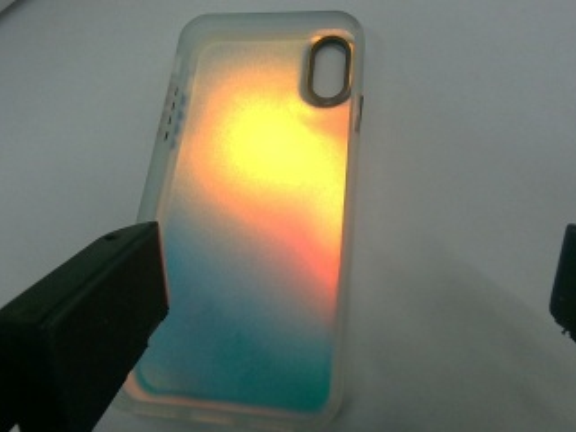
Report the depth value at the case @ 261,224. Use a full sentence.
The distance from the camera to the case @ 261,224 is 13.8 cm.
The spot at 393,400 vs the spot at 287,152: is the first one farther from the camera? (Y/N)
N
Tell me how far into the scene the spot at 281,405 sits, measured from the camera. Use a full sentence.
The spot at 281,405 appears at a camera distance of 12.0 cm.
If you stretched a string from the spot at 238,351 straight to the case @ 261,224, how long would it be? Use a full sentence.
Measured point to point, the spot at 238,351 and the case @ 261,224 are 4.3 cm apart.
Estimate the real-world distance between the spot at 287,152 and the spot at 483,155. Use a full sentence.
Taking depth into account, the spot at 287,152 and the spot at 483,155 are 7.0 cm apart.
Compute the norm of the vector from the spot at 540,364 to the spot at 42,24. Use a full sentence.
Taking depth into account, the spot at 540,364 and the spot at 42,24 are 23.6 cm apart.
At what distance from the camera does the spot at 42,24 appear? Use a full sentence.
The spot at 42,24 has a depth from the camera of 18.2 cm.
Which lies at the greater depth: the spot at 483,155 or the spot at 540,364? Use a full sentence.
Of the spot at 483,155 and the spot at 540,364, the one sitting further away is the spot at 483,155.
